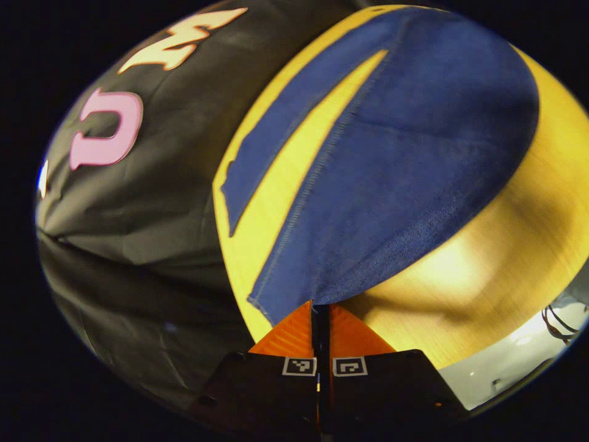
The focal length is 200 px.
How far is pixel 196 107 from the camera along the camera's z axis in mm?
430

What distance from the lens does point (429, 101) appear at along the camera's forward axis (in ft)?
0.35

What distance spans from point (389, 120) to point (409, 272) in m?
0.15

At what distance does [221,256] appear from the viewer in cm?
84.5

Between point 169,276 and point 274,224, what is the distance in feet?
2.12

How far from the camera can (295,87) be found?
307 millimetres

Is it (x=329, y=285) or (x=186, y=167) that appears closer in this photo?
(x=329, y=285)

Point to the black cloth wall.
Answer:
(147,202)

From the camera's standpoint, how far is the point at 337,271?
6.34 inches

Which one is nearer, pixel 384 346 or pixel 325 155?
pixel 384 346

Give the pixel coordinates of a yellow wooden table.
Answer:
(534,233)

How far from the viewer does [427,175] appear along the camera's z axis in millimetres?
110

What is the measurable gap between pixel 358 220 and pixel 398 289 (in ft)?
0.23

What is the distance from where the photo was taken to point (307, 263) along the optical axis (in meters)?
0.20

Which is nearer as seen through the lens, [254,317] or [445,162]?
[445,162]

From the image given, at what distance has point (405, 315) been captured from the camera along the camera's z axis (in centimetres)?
11.4

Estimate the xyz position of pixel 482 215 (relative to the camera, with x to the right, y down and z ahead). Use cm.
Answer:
(11.6, -0.5, 8.1)

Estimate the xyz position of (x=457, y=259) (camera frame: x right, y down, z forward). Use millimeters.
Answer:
(104, 28, 92)

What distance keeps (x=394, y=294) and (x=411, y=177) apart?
10.1 cm
